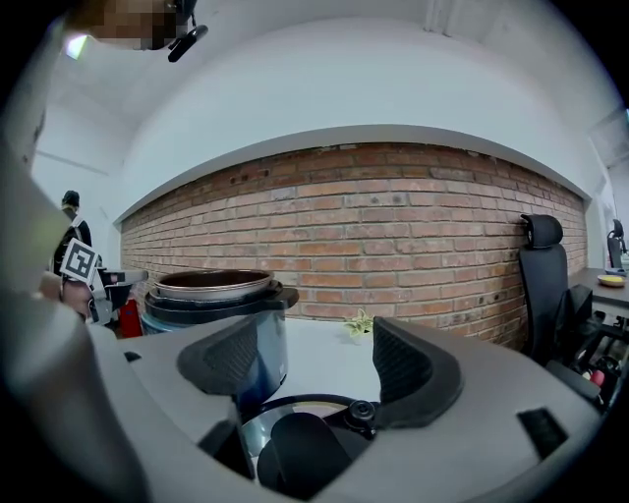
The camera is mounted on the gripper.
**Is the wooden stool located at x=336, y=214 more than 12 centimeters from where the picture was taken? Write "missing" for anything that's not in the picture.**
missing

**Find the cooker and give the pixel. Write "missing" for anything that's not in the picture.**
x=212, y=290

